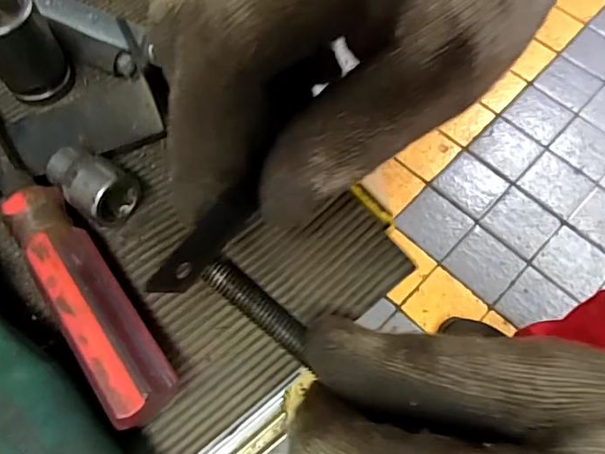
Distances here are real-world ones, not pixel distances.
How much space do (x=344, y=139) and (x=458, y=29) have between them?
0.139ft

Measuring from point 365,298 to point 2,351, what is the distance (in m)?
0.11

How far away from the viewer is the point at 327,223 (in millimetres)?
171

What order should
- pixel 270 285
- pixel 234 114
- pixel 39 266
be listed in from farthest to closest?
1. pixel 270 285
2. pixel 39 266
3. pixel 234 114

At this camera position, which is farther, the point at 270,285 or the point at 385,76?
the point at 270,285

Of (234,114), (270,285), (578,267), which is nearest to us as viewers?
(234,114)

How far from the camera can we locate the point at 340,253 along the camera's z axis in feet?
0.56

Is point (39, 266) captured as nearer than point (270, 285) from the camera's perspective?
Yes

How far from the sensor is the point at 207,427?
0.498 ft

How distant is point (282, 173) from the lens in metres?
0.14

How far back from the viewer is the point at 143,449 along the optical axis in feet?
0.48

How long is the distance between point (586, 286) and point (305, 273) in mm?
1229

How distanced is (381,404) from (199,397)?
0.06 meters

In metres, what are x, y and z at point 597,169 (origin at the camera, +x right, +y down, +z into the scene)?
(0.763, -0.150, 1.320)

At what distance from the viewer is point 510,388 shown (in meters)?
0.13

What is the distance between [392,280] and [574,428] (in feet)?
0.21

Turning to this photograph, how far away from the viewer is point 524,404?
0.410 feet

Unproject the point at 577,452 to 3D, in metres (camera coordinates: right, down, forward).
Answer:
(0.058, 0.048, 0.108)

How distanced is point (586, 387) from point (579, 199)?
4.345 ft

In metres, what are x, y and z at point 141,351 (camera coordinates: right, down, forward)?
(-0.046, 0.035, 0.140)

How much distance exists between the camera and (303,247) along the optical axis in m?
0.17

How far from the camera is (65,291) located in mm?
142

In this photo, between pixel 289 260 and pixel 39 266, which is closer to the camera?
pixel 39 266
